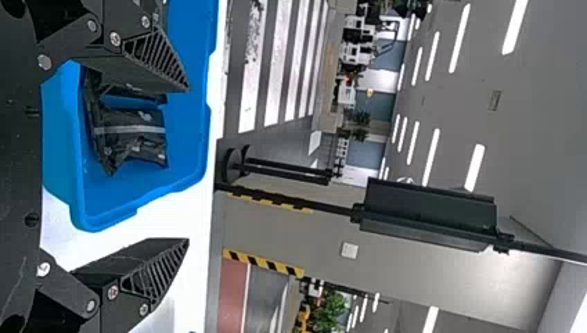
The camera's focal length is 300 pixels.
Is pixel 150,318 set back farther from the camera than pixel 184,301? Write 1 for yes and 0 for no.
0
Need depth of pixel 424,274 from the camera. Report lengths in meters. Number only.
2.48
Report the point-to-point distance between pixel 184,301 and pixel 150,318. Report lengths in meters. Number only.
0.12
Report the point-to-point distance between pixel 561,225 and pixel 525,236. Report lengths in meters. Number only.
0.26
From the camera, how far is pixel 494,207 (meters)? Number only.
1.66
